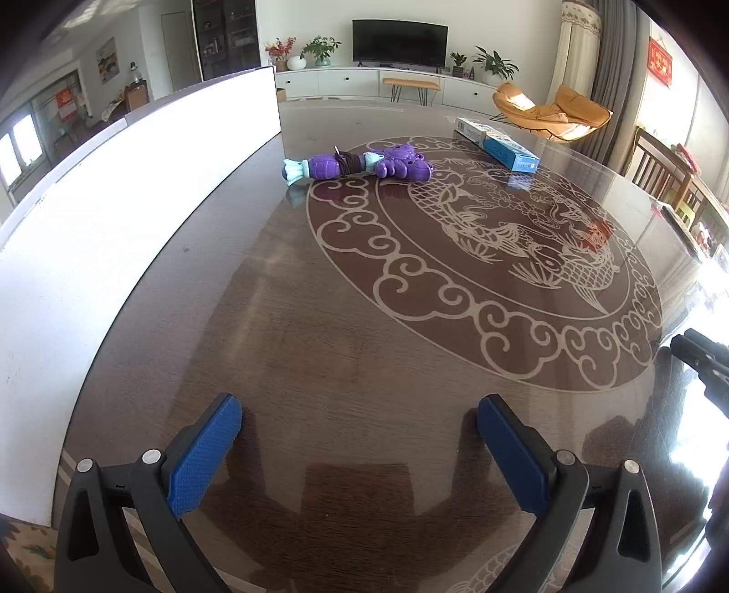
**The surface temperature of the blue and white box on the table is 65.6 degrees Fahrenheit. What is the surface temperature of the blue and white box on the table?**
The surface temperature of the blue and white box is 65.6 degrees Fahrenheit.

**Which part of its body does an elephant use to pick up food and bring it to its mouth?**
An elephant uses its trunk to pick up food and bring it to its mouth.

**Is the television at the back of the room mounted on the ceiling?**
No, the television is standing on a long white cabinet.

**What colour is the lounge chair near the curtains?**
Orange-tan

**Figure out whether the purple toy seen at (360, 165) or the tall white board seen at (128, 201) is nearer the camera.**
the tall white board

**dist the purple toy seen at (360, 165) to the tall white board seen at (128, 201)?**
189 millimeters

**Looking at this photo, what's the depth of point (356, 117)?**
367 millimeters

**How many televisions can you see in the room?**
There is one television.

